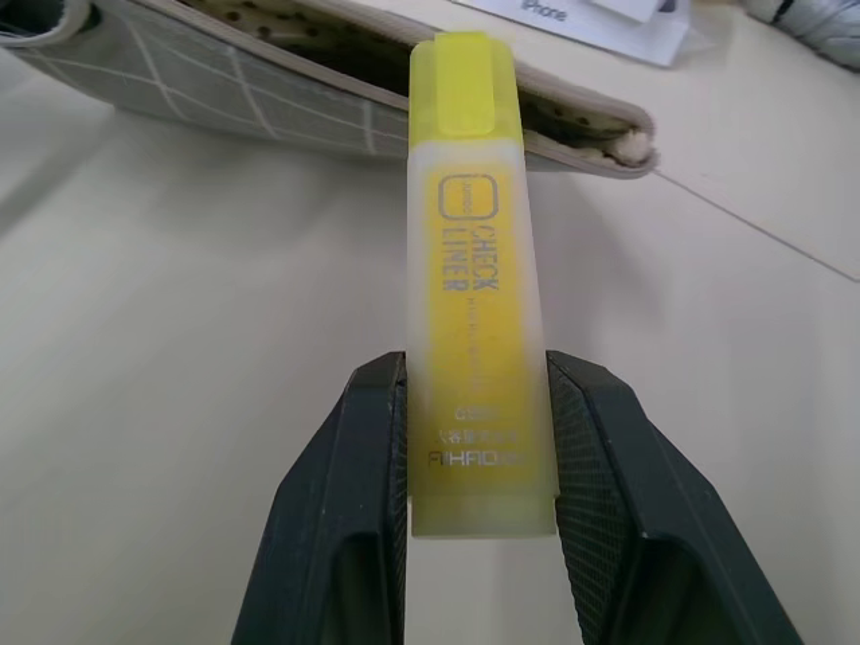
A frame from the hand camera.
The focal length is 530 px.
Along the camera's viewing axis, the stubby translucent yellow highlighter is 10cm out.
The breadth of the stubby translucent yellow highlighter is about 2cm.
